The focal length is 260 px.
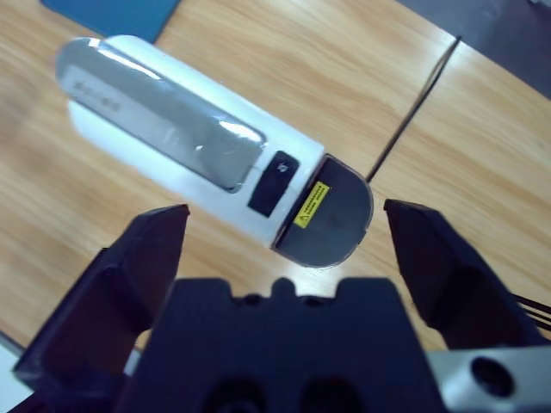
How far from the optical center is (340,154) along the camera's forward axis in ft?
1.322

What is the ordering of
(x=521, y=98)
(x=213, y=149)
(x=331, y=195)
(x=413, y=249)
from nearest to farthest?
1. (x=413, y=249)
2. (x=213, y=149)
3. (x=331, y=195)
4. (x=521, y=98)

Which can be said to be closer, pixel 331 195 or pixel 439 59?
pixel 331 195

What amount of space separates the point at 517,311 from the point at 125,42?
0.908ft

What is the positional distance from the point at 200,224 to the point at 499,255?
482 mm

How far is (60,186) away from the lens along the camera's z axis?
1.326 feet

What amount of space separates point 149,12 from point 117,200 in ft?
0.990

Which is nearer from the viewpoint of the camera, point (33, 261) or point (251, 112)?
point (251, 112)

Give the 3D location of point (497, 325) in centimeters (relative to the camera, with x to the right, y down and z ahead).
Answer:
(5.6, 2.8, 6.5)

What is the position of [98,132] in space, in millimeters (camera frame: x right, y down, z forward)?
(-144, -67, 198)

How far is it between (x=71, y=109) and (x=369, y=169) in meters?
0.366

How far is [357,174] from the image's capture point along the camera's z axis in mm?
238

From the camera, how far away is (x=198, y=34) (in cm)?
40.0

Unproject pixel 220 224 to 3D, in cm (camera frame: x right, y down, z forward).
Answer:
(-9.8, 1.0, 40.6)

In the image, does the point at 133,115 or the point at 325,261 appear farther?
the point at 325,261

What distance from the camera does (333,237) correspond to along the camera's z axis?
0.783ft

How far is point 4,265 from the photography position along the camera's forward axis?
0.406 meters

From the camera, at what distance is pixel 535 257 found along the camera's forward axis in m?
0.404

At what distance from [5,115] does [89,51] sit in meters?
0.387

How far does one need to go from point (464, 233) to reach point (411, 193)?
106 mm

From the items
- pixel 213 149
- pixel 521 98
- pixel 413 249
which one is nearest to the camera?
pixel 413 249

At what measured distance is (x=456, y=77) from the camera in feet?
1.311

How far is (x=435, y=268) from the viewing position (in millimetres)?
87
